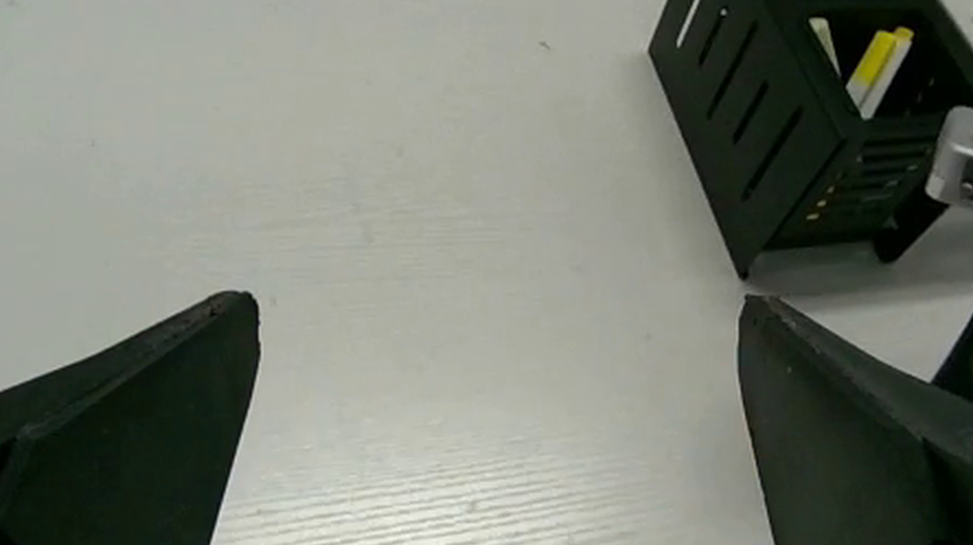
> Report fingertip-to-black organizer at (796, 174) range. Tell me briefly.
approx 32.5 cm
